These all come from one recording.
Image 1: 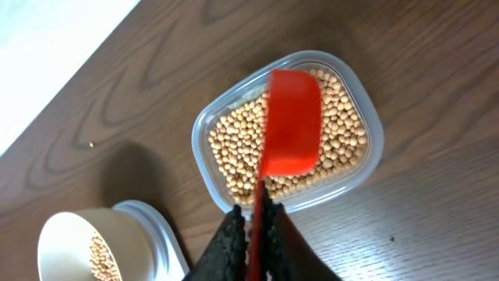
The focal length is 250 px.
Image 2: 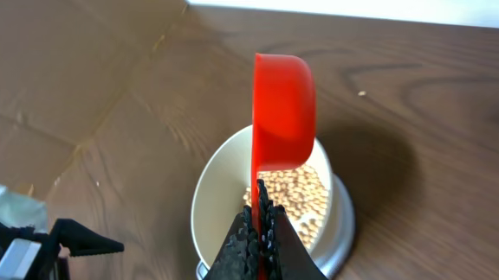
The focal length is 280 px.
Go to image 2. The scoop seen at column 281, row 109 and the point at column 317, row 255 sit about 20.7 cm from each other.
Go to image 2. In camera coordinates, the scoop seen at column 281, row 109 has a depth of 10.8 cm.
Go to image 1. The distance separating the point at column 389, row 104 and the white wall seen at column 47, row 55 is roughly 46.5 cm.
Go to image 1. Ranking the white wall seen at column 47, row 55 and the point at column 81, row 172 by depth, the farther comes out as the point at column 81, row 172.
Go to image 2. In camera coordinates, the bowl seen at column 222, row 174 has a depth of 35.1 cm.
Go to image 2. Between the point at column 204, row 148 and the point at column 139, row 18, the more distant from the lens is the point at column 139, row 18.
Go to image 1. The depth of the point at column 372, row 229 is 25.3 cm.
